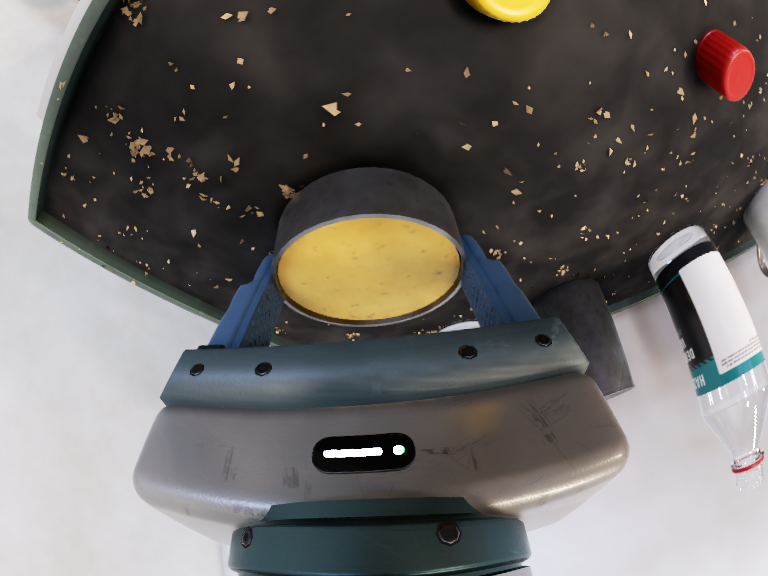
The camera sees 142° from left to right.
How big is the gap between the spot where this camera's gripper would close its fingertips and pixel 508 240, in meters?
0.097

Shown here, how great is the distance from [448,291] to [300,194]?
0.298 ft

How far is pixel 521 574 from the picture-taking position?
3.1 cm

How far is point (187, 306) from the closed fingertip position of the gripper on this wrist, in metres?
0.163

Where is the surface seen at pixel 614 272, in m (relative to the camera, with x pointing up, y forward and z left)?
(0.015, 0.241, -0.222)

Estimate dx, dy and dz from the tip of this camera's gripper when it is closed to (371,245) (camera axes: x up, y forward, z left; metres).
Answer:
(0.003, -0.035, -0.003)

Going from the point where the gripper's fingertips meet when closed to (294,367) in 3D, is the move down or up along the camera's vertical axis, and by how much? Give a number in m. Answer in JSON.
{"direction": "down", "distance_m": 0.034}

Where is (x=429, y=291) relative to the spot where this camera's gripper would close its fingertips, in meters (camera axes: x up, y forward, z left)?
(-0.017, 0.000, -0.032)

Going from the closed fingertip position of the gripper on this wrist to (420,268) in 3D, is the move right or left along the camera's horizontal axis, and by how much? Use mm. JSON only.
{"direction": "right", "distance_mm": 25}

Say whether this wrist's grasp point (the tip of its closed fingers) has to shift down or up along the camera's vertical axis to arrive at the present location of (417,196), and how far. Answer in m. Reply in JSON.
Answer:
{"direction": "up", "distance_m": 0.022}

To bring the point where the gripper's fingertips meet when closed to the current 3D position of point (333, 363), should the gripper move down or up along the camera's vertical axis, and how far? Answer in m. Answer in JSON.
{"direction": "down", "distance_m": 0.033}

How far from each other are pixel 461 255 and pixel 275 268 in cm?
8.2

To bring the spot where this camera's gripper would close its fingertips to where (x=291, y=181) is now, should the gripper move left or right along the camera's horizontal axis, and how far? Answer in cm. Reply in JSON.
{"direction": "left", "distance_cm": 3.8}

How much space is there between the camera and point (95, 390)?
1.274 feet

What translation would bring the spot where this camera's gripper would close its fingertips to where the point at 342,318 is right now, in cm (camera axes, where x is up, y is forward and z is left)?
(-3.3, 1.9, 1.7)

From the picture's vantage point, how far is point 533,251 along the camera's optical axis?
20.6cm

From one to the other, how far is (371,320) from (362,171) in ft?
0.310

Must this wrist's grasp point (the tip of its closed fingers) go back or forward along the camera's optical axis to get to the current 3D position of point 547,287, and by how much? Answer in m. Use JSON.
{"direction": "forward", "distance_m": 0.091}

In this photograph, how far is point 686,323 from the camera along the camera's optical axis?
0.172 meters

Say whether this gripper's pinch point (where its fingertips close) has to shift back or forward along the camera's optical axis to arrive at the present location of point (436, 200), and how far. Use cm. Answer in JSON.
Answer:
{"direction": "back", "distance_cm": 3.5}
